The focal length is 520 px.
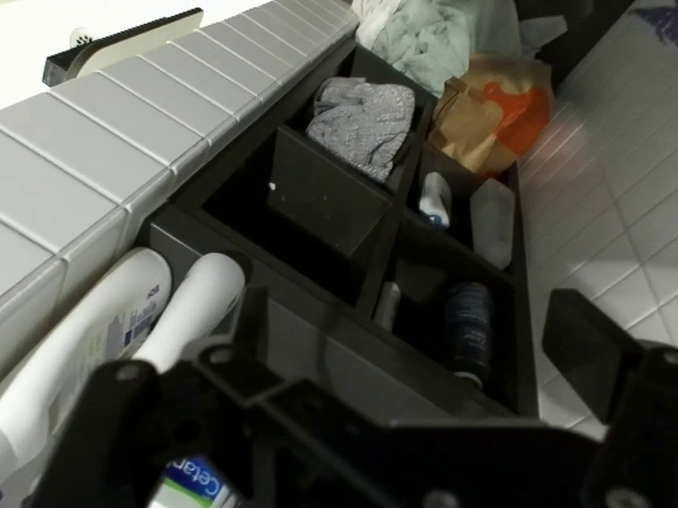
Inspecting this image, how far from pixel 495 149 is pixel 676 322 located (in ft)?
1.87

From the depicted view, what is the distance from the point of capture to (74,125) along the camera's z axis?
448 mm

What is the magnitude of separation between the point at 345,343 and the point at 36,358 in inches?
10.02

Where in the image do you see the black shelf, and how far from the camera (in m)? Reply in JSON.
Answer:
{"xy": [330, 353], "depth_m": 0.493}

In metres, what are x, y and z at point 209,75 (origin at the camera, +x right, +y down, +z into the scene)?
(-0.160, -0.220, 0.630)

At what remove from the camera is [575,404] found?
543 millimetres

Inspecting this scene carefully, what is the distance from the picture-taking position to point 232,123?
22.91 inches

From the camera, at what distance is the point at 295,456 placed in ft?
0.28

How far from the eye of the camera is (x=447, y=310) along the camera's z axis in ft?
2.34

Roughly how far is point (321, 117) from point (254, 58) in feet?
0.57

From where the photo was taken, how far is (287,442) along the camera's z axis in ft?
0.28

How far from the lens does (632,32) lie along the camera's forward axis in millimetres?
961

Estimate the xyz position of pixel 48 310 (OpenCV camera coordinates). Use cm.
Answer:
(-21.1, 4.1, 36.6)

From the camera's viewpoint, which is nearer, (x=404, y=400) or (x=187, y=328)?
(x=187, y=328)

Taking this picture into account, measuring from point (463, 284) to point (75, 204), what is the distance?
0.53 m

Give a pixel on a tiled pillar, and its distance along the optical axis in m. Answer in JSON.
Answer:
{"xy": [30, 169], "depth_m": 0.392}

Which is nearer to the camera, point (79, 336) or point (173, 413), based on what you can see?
point (173, 413)

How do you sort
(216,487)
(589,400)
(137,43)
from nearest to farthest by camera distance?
(589,400), (216,487), (137,43)

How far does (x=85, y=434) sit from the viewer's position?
0.09 meters
